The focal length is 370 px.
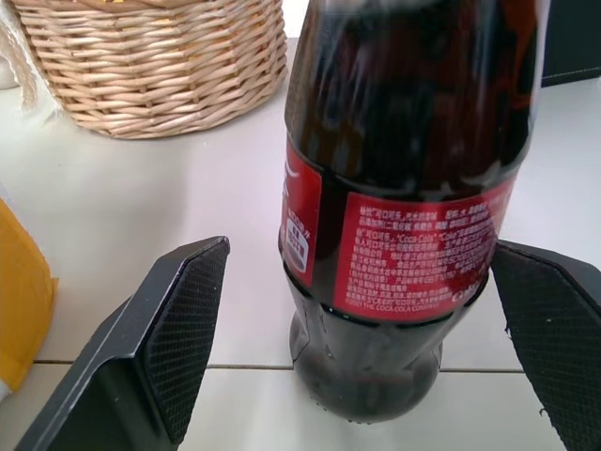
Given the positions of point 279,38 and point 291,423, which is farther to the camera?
point 279,38

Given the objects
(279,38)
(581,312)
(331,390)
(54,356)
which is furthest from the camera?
(279,38)

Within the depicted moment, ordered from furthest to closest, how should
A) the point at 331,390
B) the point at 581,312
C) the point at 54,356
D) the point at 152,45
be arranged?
the point at 152,45 > the point at 54,356 > the point at 331,390 > the point at 581,312

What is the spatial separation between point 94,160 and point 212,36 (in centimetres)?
12.5

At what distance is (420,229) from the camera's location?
68mm

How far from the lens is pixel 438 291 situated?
7.7 centimetres

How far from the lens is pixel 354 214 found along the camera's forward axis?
67mm

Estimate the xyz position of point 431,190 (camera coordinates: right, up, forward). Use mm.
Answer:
(23, 6, 64)

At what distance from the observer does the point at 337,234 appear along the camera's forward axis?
7.1 cm

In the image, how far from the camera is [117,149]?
0.28 meters

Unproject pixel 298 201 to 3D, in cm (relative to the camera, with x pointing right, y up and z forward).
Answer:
(0.0, 0.5, 7.5)

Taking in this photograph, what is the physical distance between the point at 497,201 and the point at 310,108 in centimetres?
4.2

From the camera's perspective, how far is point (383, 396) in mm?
118

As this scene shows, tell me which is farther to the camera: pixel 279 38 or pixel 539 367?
pixel 279 38

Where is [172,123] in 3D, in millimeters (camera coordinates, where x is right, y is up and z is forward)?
(-92, 74, 271)

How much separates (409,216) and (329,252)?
0.057 ft

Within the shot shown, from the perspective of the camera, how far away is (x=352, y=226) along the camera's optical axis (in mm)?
69

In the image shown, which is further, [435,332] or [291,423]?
[291,423]

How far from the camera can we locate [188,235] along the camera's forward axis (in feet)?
0.71

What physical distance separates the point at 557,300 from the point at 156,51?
252mm

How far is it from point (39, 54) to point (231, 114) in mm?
133

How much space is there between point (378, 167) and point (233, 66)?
0.782 feet

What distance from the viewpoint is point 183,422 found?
6.9 cm
